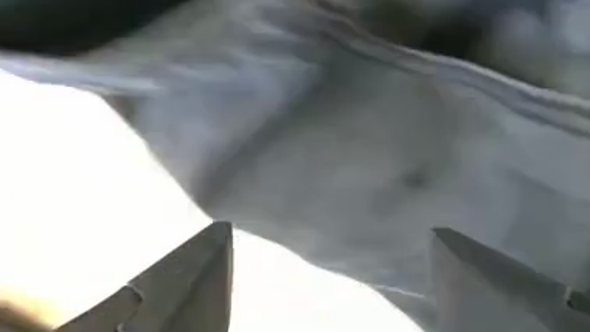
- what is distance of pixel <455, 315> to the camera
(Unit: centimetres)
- Looks like 9.3 centimetres.
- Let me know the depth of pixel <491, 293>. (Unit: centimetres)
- 8.0 centimetres.
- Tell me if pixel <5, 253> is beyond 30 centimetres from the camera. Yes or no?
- No.
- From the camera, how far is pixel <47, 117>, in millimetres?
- Pixel <47, 117> sits about 203 millimetres away.
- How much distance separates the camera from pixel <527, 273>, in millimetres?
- Maybe 83 millimetres.
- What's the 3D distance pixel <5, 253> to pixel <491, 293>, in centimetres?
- Roughly 20.4 centimetres.
